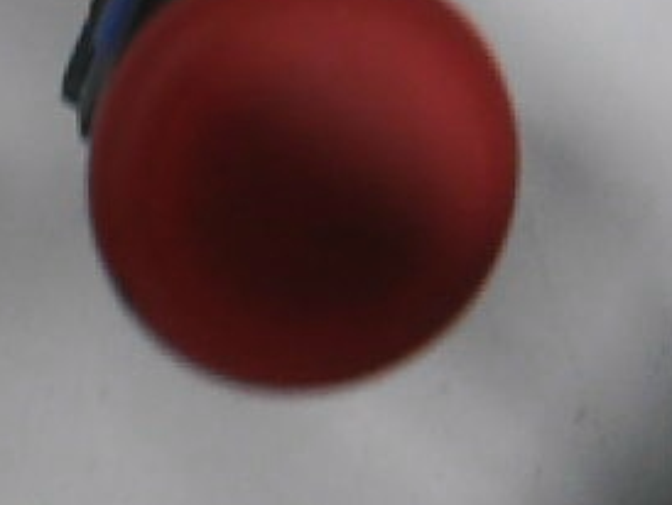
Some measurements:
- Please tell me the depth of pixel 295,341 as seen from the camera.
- Around 107 mm
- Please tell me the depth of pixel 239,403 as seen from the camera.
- Around 194 mm
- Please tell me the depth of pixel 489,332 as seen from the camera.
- Around 199 mm
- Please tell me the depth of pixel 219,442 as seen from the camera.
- Around 195 mm
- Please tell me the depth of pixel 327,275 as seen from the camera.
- Around 106 mm
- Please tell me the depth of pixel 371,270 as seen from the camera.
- Around 106 mm
